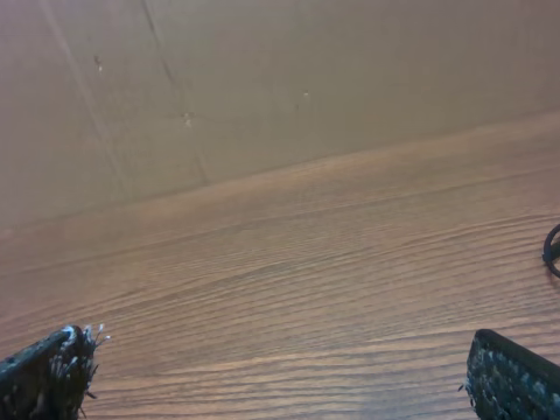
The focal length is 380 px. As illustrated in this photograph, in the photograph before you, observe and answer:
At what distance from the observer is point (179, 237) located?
1.700 feet

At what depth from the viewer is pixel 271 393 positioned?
11.07 inches

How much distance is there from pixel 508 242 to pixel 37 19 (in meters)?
0.664

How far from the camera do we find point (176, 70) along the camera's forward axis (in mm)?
567

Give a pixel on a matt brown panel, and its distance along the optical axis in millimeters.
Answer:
(265,81), 570 millimeters

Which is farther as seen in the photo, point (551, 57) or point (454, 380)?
point (551, 57)

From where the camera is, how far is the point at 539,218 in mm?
371

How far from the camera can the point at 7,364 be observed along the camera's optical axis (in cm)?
7.2

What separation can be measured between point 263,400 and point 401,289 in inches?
5.96

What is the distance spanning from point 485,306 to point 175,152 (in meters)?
0.503

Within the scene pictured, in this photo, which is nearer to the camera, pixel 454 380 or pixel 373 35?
pixel 454 380

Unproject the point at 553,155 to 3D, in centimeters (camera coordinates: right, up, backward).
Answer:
(34.2, 6.8, -46.3)

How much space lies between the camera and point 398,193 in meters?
0.477

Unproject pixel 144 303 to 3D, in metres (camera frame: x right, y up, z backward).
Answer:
(-0.147, -0.102, -0.413)

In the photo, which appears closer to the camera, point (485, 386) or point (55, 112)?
point (485, 386)

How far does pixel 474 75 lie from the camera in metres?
0.555

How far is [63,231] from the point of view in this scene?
632 millimetres

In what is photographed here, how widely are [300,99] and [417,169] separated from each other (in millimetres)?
205
